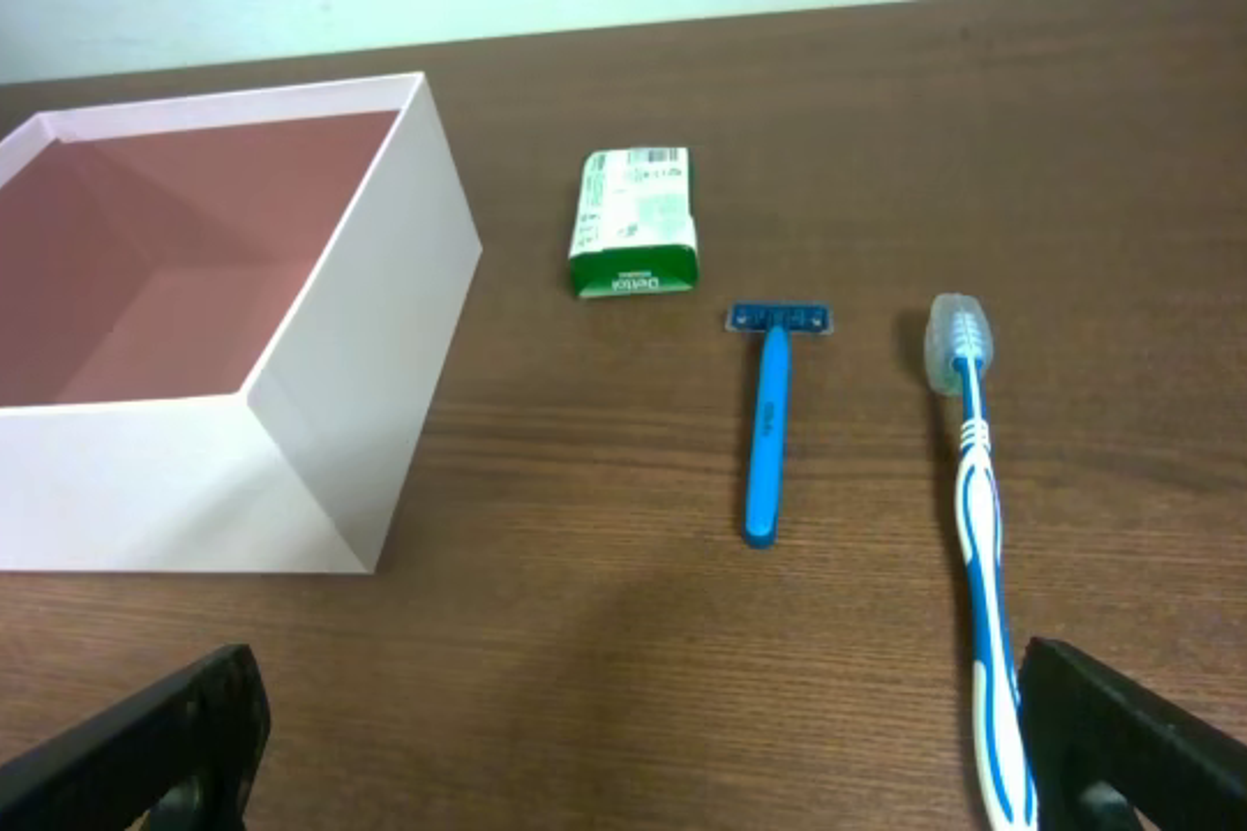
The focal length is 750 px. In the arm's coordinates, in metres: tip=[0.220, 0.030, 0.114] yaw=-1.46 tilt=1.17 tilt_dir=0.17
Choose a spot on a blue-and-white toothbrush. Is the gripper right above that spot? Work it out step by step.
Blue-and-white toothbrush: pixel (961, 345)
Going straight down, the gripper lands: below the image
Offset right in the image ~ 0.108 m
Offset up in the image ~ 0.163 m
Image right, in the arm's axes = (cos(yaw), sin(yaw)) = (cos(-1.46), sin(-1.46)) = (0.111, -0.994)
Image up, in the arm's axes = (-sin(yaw), cos(yaw)) = (0.994, 0.111)
Move = offset right * image right + offset up * image up = 0.108 * (0.111, -0.994) + 0.163 * (0.994, 0.111) = (0.174, -0.089) m
Target = tip + move = (0.220, 0.030) + (0.174, -0.089) = (0.394, -0.059) m
Length of the move = sqrt(0.174**2 + (-0.089)**2) = 0.195 m
Lined up (within 0.02 m)? 0.195 >= 0.02, so no
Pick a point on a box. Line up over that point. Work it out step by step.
Box: pixel (181, 278)
Going straight down, the gripper lands: below the image
Offset right in the image ~ -0.264 m
Offset up in the image ~ 0.289 m
Image right, in the arm's axes = (cos(yaw), sin(yaw)) = (cos(-1.46), sin(-1.46)) = (0.111, -0.994)
Image up, in the arm's axes = (-sin(yaw), cos(yaw)) = (0.994, 0.111)
Move = offset right * image right + offset up * image up = -0.264 * (0.111, -0.994) + 0.289 * (0.994, 0.111) = (0.258, 0.294) m
Target = tip + move = (0.220, 0.030) + (0.258, 0.294) = (0.478, 0.324) m
Length of the move = sqrt(0.258**2 + 0.294**2) = 0.391 m
Lined up already (within 0.02 m)? 0.391 >= 0.02, so no
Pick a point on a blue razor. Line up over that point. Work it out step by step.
Blue razor: pixel (777, 319)
Going straight down, the gripper lands: below the image
Offset right in the image ~ 0.047 m
Offset up in the image ~ 0.201 m
Image right, in the arm's axes = (cos(yaw), sin(yaw)) = (cos(-1.46), sin(-1.46)) = (0.111, -0.994)
Image up, in the arm's axes = (-sin(yaw), cos(yaw)) = (0.994, 0.111)
Move = offset right * image right + offset up * image up = 0.047 * (0.111, -0.994) + 0.201 * (0.994, 0.111) = (0.205, -0.024) m
Target = tip + move = (0.220, 0.030) + (0.205, -0.024) = (0.425, 0.006) m
Length of the move = sqrt(0.205**2 + (-0.024)**2) = 0.206 m
Lined up already (within 0.02 m)? 0.206 >= 0.02, so no
